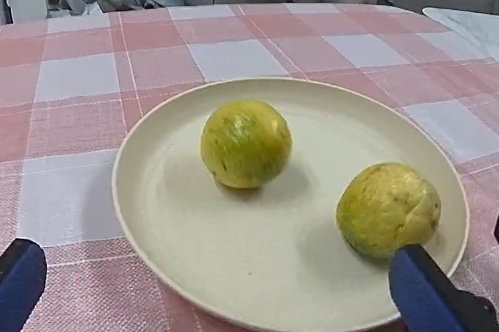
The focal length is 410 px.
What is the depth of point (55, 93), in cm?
32.2
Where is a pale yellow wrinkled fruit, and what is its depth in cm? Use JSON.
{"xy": [388, 210], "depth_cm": 17.6}
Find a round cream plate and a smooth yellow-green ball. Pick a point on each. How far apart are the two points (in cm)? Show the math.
Round cream plate: pixel (261, 292), depth ~ 17.8 cm
Smooth yellow-green ball: pixel (245, 143), depth ~ 20.8 cm
Offset across the image ~ 6.8 cm
Depth offset = 20.8 - 17.8 = 3.0 cm
Total distance = sqrt(offset across the image**2 + depth offset**2) = sqrt(6.8**2 + 3.0**2) = 7.4 cm
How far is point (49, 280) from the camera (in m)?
0.179
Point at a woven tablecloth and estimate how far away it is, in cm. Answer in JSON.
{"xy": [66, 133], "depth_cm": 27.8}
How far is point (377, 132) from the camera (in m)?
0.270
